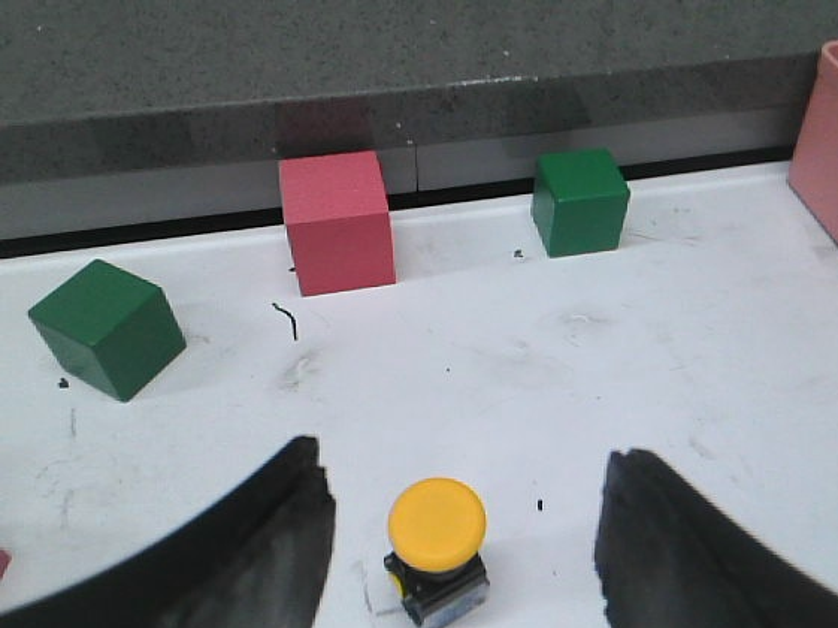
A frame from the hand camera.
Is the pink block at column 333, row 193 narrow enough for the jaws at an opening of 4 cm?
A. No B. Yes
A.

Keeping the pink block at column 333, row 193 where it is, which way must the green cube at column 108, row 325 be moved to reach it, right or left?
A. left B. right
B.

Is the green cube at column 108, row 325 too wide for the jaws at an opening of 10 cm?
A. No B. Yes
A.

